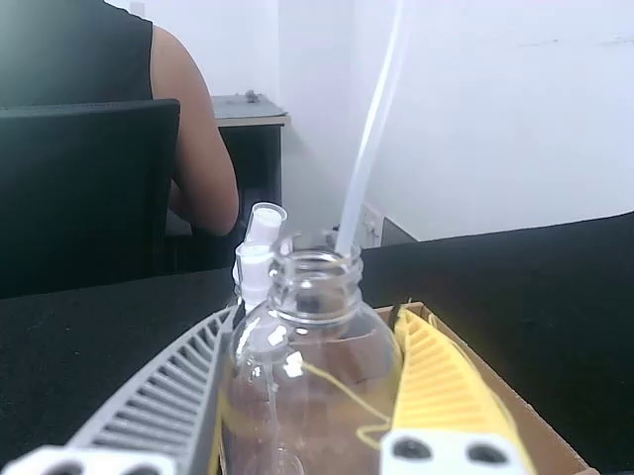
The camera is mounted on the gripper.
Input: how far between the point at (x=189, y=281) and the point at (x=524, y=259)
(A) 250 millimetres (B) 364 millimetres
Output: (B) 364 millimetres
Input: how far between the point at (x=536, y=248) and the point at (x=359, y=399)
(A) 2300 millimetres (B) 1386 millimetres (C) 503 millimetres (D) 835 millimetres
Output: (C) 503 millimetres
Input: how far between the point at (x=451, y=185) and the point at (x=527, y=338)
(A) 1135 millimetres (B) 697 millimetres
Output: (B) 697 millimetres
Input: Depth-wise, which is further back, the point at (x=527, y=338) or the point at (x=359, y=399)?
(A) the point at (x=527, y=338) (B) the point at (x=359, y=399)
Output: (A) the point at (x=527, y=338)
